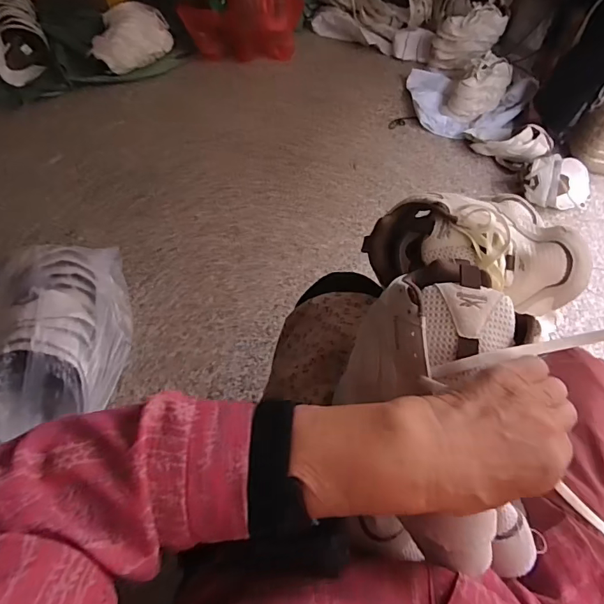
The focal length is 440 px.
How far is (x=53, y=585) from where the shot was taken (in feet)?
0.637

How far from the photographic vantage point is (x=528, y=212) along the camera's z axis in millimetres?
487

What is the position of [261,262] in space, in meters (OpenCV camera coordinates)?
(-0.095, -0.100, 1.091)

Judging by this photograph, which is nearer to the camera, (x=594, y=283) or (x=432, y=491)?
(x=432, y=491)

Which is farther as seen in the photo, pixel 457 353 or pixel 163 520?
pixel 457 353

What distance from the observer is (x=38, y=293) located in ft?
2.566

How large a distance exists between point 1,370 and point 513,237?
745mm

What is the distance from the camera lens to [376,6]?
1641 mm

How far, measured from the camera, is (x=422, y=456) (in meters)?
0.231

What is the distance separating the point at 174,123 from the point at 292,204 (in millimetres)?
492

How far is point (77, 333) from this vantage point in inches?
31.39

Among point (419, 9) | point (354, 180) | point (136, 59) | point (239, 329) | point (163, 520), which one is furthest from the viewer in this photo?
point (419, 9)

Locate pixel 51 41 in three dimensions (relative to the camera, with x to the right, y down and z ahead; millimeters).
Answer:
(-800, -844, 1460)

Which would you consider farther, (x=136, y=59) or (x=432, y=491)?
(x=136, y=59)

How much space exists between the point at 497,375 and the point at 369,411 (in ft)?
0.283

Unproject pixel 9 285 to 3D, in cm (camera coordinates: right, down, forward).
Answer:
(-52.0, -3.4, 85.2)

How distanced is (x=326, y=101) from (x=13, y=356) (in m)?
1.209

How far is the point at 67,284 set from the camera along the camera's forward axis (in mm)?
832

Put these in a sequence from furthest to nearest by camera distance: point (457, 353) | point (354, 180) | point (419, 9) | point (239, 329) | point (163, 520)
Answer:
1. point (419, 9)
2. point (354, 180)
3. point (239, 329)
4. point (457, 353)
5. point (163, 520)

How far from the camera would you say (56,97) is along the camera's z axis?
138.7 centimetres

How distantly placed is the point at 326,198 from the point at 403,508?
41.37 inches

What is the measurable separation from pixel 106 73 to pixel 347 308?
1392mm

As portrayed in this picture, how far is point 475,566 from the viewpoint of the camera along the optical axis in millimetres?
309
